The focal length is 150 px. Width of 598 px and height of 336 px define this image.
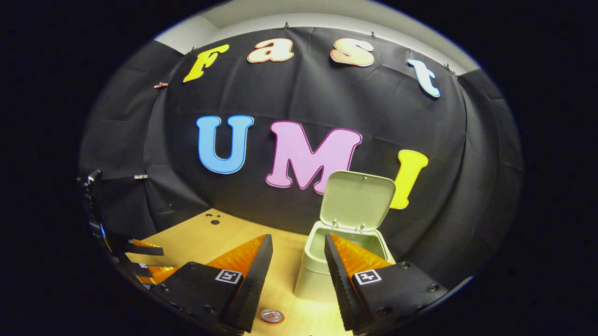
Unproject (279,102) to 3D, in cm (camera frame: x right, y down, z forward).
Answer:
(-8.0, -31.5, 52.9)

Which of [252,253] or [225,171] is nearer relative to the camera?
[252,253]

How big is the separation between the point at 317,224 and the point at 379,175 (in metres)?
0.340

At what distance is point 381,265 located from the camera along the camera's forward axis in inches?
3.00

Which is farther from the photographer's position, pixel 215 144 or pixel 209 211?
pixel 209 211

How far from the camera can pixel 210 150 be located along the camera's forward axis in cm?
60.1

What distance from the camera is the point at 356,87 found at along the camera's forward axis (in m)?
0.476

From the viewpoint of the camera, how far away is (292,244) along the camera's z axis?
2.111ft

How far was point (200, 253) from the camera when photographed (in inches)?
16.86

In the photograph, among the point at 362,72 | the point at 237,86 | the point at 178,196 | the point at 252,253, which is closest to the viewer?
the point at 252,253

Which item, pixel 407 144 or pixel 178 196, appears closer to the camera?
pixel 407 144

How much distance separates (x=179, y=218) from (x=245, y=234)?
0.471 metres

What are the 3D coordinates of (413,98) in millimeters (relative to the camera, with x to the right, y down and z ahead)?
(503, -375, 435)

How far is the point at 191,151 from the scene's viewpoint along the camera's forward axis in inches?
24.40

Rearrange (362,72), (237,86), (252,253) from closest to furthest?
(252,253) → (362,72) → (237,86)

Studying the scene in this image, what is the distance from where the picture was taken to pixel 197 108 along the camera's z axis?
0.562 meters

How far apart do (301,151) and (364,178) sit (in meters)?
0.283

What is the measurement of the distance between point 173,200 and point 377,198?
108.2 centimetres

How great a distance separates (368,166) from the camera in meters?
0.542

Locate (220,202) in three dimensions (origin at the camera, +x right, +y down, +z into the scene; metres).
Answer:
(-0.463, 0.195, 0.775)

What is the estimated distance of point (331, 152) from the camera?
1.795 feet

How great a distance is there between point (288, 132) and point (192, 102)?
561mm

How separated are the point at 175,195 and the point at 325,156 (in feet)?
3.031
